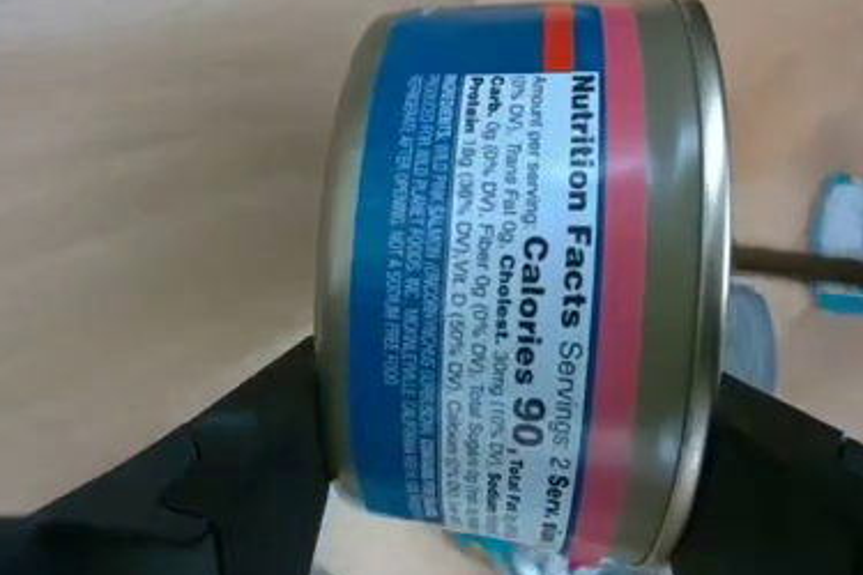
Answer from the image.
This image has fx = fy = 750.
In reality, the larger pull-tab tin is 42 mm wide.
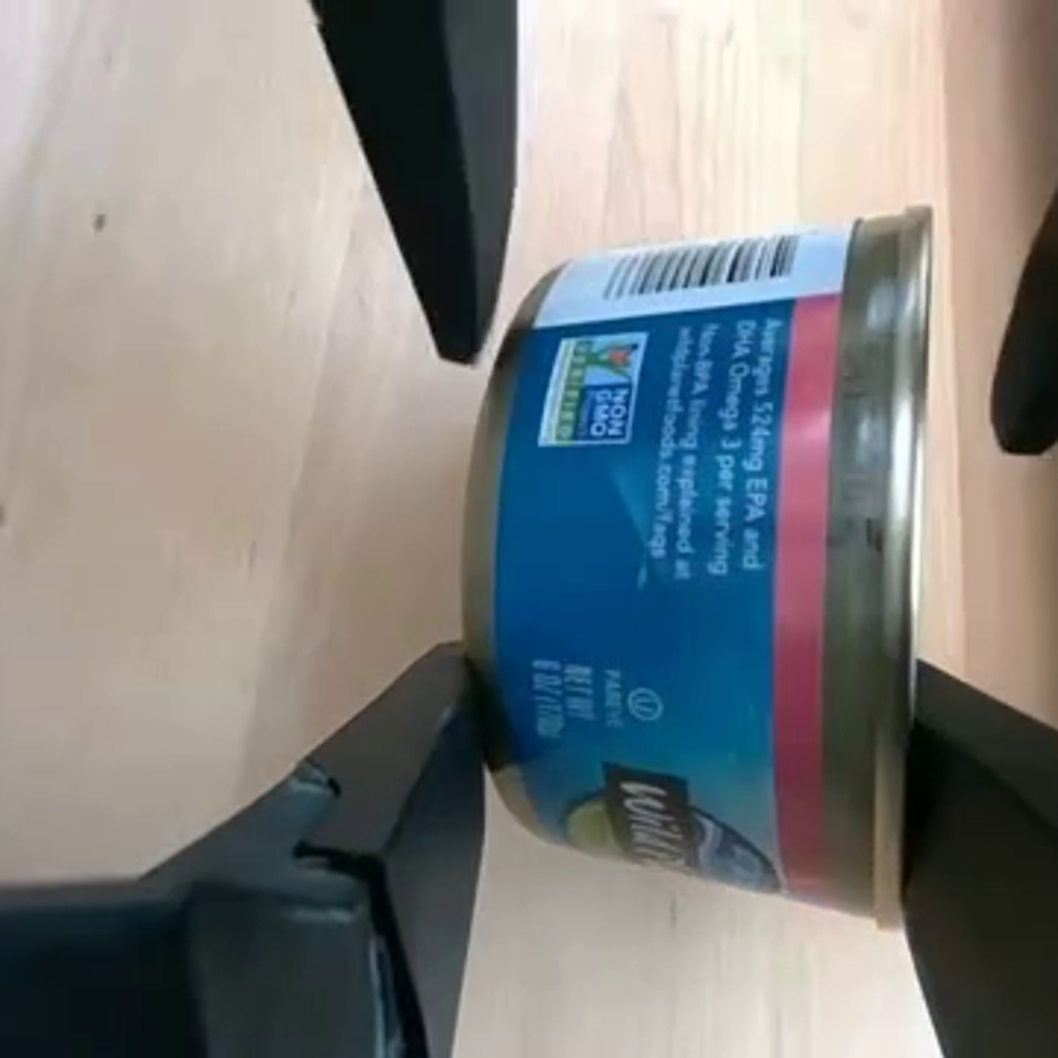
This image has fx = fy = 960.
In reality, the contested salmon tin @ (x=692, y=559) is 42 mm wide.
